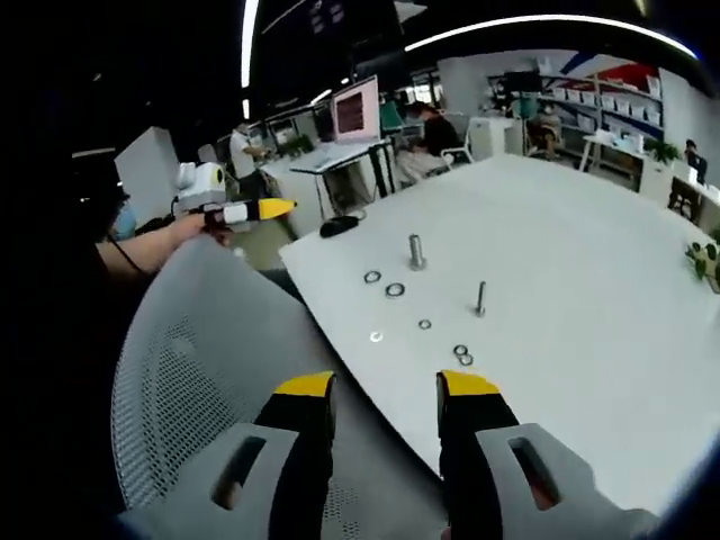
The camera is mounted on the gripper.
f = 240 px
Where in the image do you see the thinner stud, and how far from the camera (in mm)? 480,298, 308 millimetres
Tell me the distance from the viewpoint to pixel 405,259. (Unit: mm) 477 millimetres
